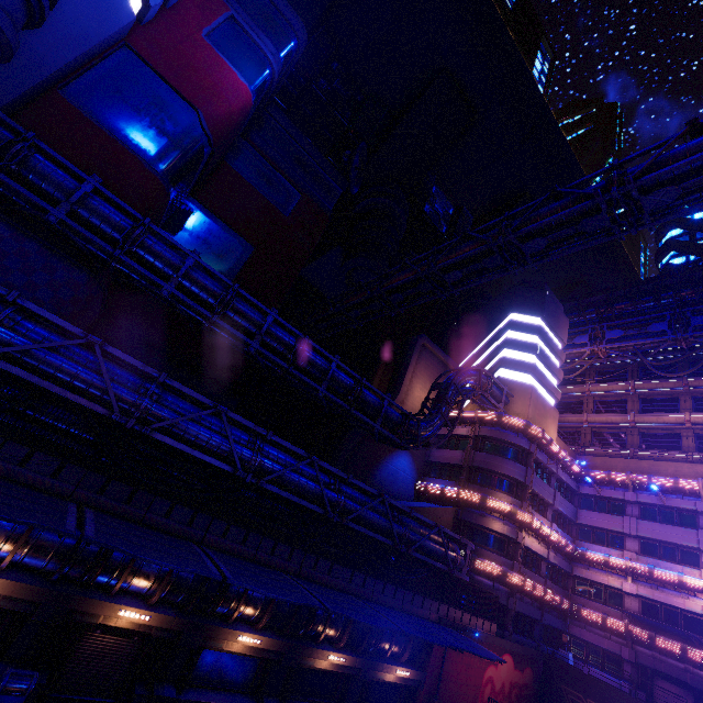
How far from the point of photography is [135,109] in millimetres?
19625

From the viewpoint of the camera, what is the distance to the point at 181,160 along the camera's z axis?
21.1 m

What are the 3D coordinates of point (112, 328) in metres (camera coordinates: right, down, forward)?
(-15.78, -1.49, 23.22)

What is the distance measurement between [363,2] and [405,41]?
7630mm

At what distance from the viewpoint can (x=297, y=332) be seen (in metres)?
21.1

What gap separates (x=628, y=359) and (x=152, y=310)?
185 ft

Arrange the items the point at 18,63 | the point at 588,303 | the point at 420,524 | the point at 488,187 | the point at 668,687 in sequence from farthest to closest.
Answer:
1. the point at 488,187
2. the point at 588,303
3. the point at 668,687
4. the point at 420,524
5. the point at 18,63

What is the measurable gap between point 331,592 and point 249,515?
501cm

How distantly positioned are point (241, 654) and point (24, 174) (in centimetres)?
2260

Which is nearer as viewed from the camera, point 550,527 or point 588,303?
point 550,527

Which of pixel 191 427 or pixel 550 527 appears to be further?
pixel 550 527

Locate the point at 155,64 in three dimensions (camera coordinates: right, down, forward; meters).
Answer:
(-11.40, -16.70, 20.44)

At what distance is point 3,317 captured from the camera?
11.5 metres

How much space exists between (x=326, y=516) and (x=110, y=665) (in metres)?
9.68

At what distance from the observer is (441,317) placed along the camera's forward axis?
61.9 m

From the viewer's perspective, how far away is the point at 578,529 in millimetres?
35219

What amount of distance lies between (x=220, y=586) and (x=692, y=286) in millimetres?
52049

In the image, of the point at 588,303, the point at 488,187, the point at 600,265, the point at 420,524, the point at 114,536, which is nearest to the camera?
the point at 114,536

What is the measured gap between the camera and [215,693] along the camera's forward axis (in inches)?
570

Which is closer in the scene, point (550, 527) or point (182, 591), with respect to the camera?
point (182, 591)

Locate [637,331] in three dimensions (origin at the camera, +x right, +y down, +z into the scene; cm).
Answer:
(3475, -247, 4269)

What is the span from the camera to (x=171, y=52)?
21156 mm

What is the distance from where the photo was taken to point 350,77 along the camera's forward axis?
57.7m
